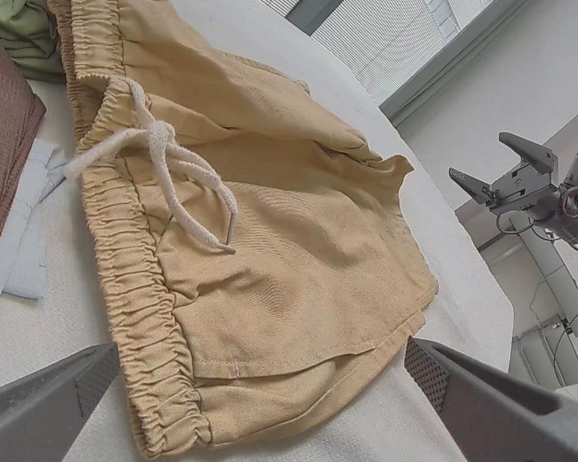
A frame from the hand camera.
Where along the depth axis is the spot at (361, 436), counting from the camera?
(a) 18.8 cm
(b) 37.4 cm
a

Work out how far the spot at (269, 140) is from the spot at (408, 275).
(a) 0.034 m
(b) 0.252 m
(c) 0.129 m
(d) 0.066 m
b

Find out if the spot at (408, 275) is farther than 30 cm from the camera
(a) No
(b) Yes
b

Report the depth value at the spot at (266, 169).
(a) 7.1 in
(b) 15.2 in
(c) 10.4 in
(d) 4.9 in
c

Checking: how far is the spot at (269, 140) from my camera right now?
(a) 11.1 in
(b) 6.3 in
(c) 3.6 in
a

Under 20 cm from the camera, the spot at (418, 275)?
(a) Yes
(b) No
b

